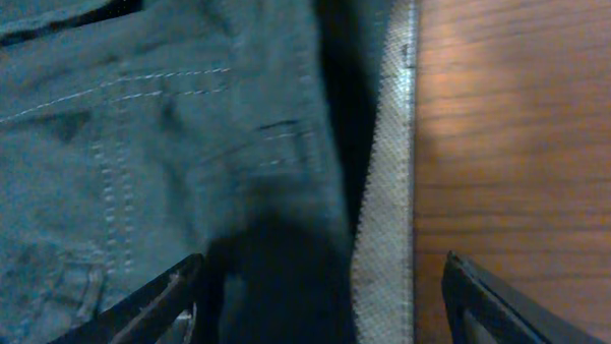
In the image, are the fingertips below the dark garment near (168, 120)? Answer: Yes.
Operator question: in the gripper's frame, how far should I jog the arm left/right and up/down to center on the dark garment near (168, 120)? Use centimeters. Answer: Left 6.0 cm / up 3.2 cm.
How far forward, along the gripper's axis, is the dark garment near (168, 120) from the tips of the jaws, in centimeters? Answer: 5.0 cm.
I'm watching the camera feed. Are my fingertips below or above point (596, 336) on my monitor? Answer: Above.
